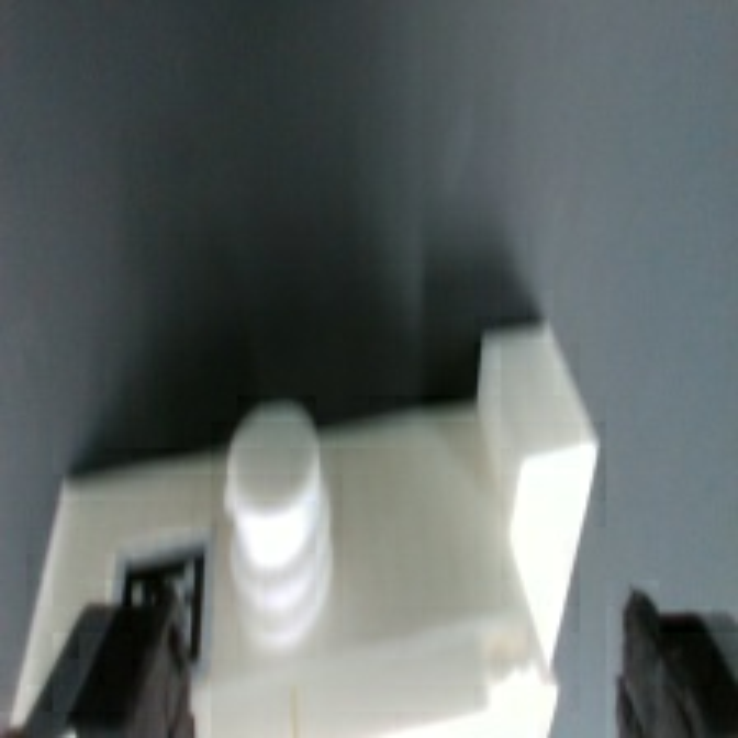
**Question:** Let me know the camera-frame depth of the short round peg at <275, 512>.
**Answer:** 11.0 centimetres

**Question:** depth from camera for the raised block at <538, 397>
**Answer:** 14.3 centimetres

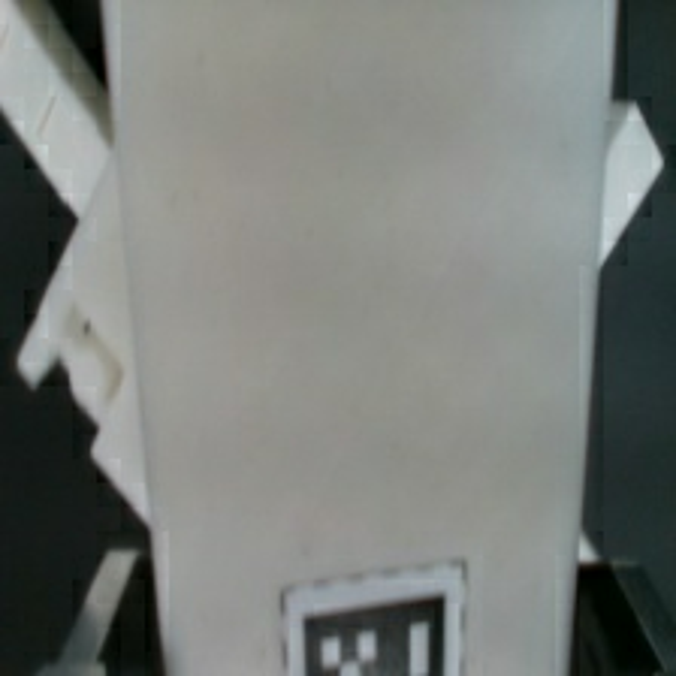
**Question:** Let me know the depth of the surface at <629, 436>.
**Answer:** 25.3 centimetres

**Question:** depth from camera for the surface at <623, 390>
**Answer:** 24.9 centimetres

